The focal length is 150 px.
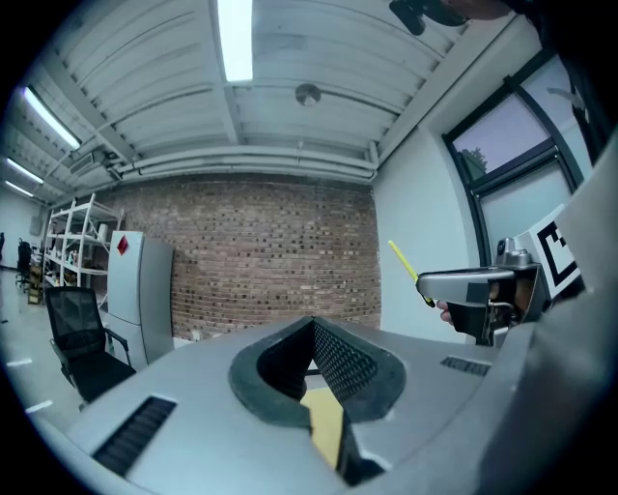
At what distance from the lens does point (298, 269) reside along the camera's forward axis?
63.27 inches

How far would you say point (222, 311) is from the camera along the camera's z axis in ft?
4.479

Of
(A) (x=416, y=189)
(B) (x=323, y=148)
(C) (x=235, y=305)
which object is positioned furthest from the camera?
(B) (x=323, y=148)

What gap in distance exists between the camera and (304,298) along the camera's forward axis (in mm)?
1565

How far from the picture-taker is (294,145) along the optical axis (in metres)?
1.654

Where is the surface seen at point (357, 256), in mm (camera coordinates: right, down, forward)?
(576, 127, 1766)

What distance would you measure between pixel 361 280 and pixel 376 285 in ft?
0.739

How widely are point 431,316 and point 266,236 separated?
1.814 metres

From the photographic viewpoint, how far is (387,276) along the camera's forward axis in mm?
1651

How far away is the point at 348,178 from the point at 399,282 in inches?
58.12

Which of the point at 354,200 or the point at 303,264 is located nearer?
the point at 303,264

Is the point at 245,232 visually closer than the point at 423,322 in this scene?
No

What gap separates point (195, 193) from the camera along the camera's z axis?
1.500 meters

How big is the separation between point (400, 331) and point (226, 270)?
202.3 cm

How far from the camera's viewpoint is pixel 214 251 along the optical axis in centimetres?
145.5

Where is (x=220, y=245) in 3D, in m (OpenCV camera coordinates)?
(-1.016, -0.016, 1.480)

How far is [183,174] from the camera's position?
4.909ft

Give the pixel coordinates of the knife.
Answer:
(405, 263)
